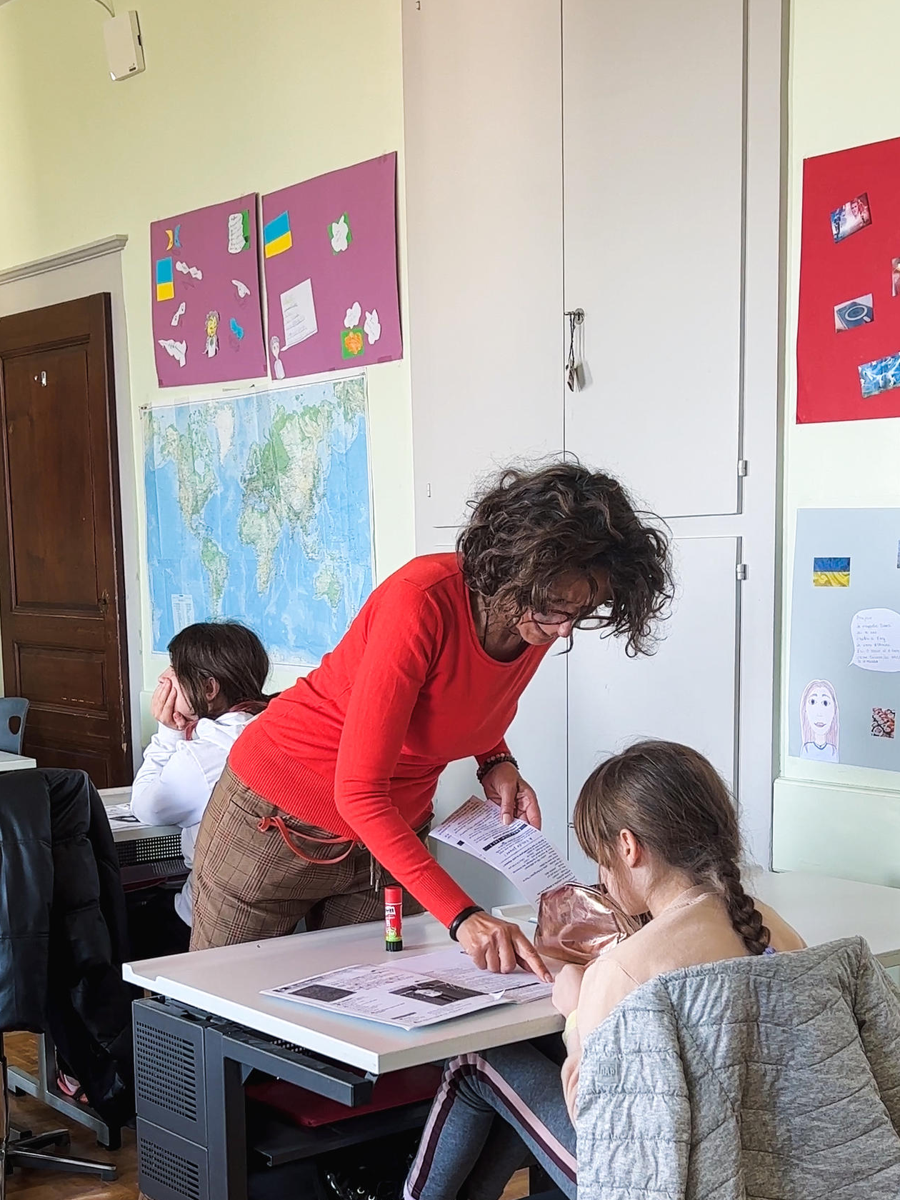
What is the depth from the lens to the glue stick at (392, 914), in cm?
243.8
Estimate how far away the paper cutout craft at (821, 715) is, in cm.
325.4
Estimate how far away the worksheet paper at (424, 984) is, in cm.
217.8
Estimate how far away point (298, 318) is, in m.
4.53
